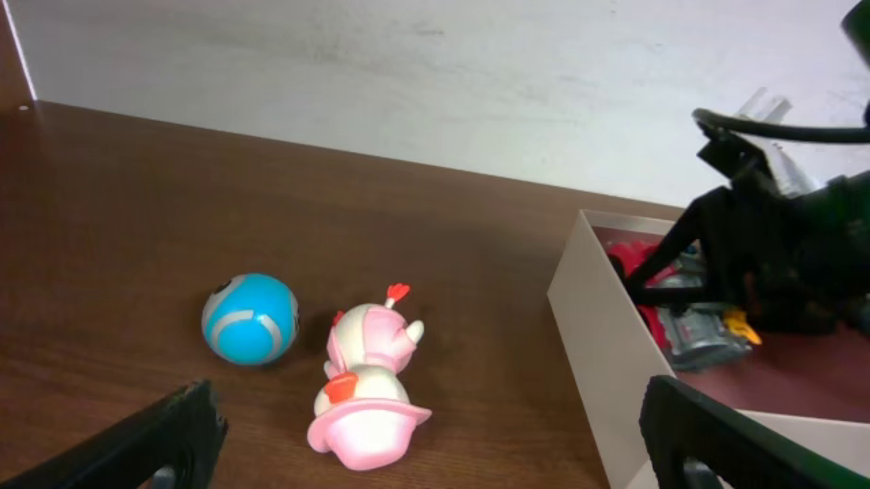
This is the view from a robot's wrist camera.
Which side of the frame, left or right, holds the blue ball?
Left.
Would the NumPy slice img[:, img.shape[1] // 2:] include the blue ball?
No.
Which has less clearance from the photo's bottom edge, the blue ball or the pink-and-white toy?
The pink-and-white toy.
